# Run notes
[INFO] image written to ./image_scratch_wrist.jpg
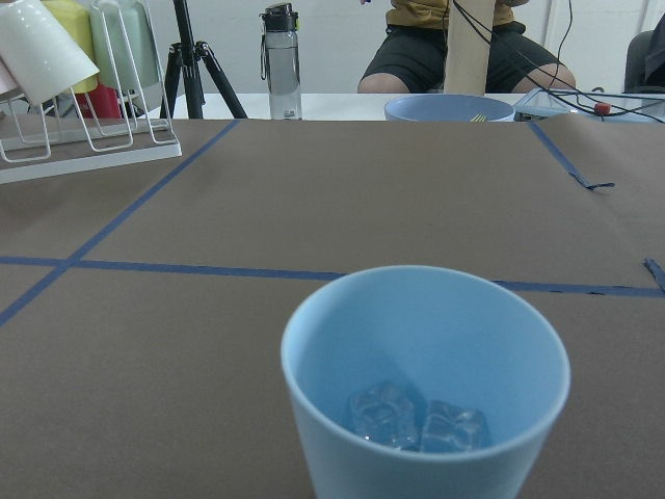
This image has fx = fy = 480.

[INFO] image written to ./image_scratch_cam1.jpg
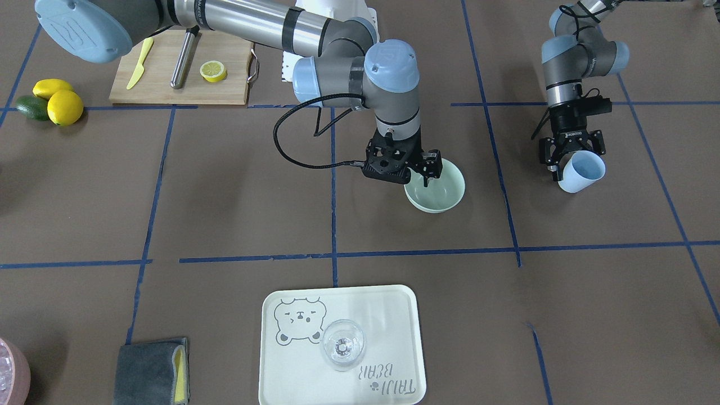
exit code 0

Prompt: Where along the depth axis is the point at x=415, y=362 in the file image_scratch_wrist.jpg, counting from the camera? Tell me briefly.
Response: The depth is 0.170 m.

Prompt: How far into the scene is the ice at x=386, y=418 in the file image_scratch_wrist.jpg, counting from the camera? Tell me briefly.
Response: It's roughly 0.171 m from the lens.

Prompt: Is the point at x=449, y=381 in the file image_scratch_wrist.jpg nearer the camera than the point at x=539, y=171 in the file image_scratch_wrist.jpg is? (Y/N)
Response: Y

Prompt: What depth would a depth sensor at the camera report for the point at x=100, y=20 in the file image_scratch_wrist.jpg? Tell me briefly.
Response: Estimated at 0.505 m.

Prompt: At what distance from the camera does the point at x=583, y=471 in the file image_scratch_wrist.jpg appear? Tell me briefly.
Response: Depth: 0.191 m.

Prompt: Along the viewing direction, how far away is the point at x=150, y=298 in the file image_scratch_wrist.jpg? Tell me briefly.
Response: 0.306 m.

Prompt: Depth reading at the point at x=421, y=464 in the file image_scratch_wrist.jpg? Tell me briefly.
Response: Its depth is about 0.112 m.

